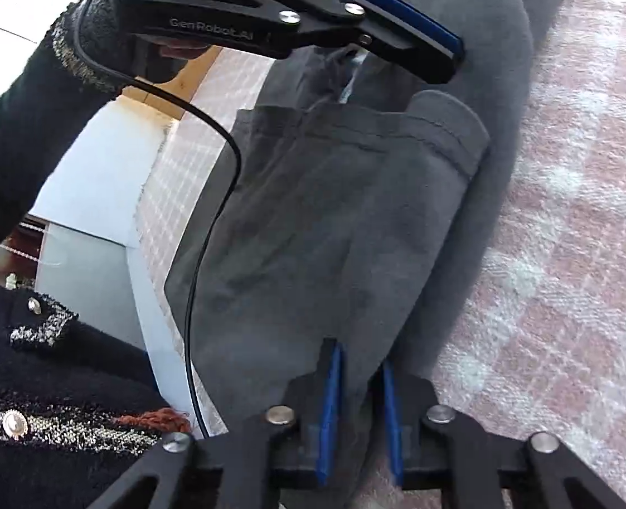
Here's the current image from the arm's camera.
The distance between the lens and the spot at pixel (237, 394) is 7 in.
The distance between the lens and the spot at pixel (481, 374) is 4 in.
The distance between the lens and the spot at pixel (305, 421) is 3 in.
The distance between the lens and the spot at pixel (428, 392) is 3 in.
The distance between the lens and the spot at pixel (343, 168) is 6 in.
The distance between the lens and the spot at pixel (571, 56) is 4 in.
